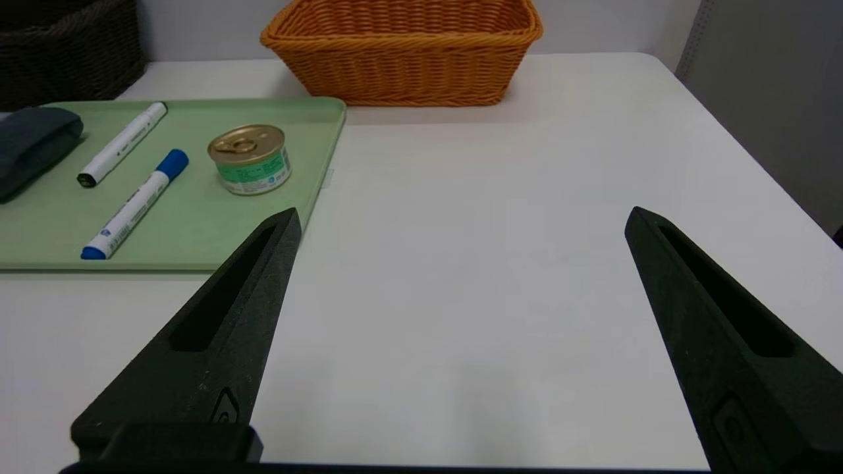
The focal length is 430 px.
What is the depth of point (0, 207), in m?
0.37
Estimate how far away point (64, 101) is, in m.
0.51
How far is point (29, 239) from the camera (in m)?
0.34
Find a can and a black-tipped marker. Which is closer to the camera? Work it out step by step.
Can: pixel (250, 158), depth ≈ 35.3 cm
Black-tipped marker: pixel (122, 142), depth ≈ 42.8 cm
Comparison: 35.3 < 42.8
Closer to the camera: can
